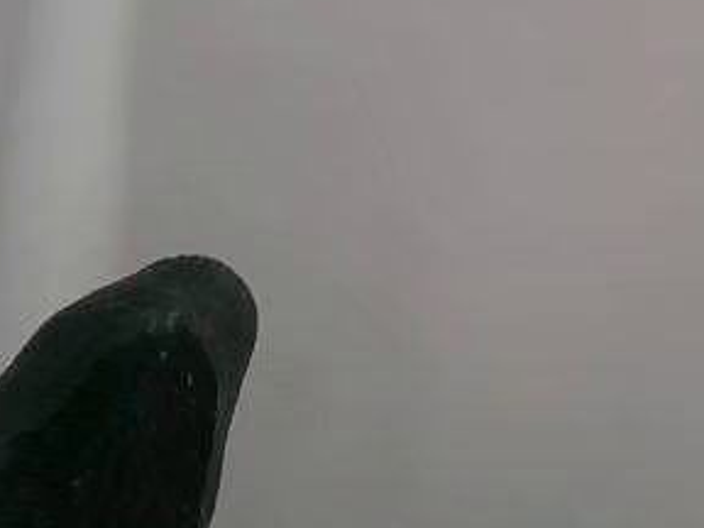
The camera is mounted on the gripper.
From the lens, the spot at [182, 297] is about 8.9 cm away.
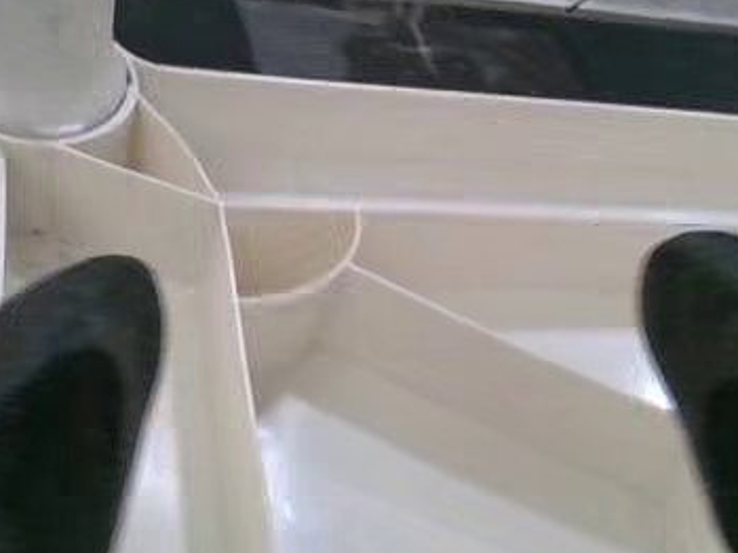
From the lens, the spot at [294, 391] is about 20.4 cm away.
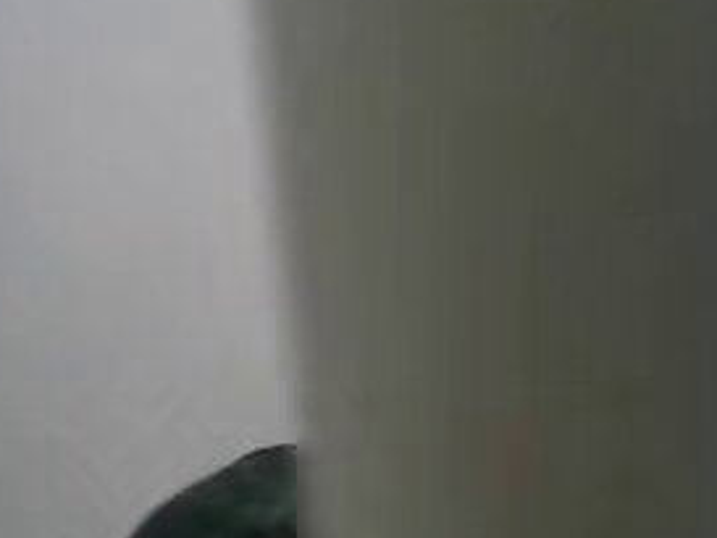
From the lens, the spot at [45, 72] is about 94.7 cm away.
